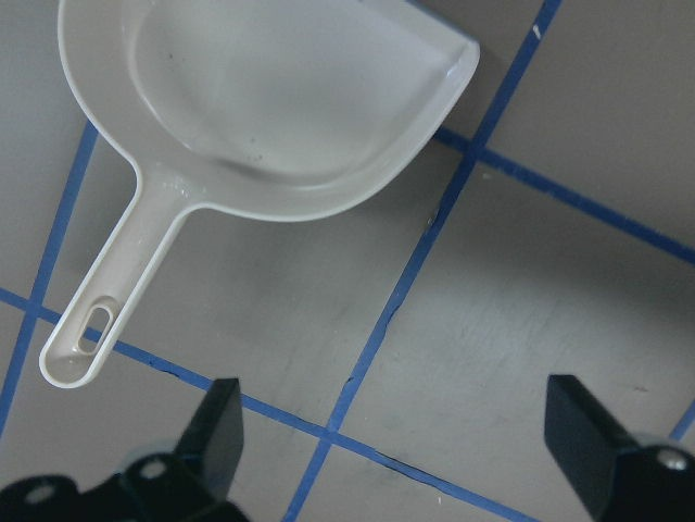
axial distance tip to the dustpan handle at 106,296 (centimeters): 12.1
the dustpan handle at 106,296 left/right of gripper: left
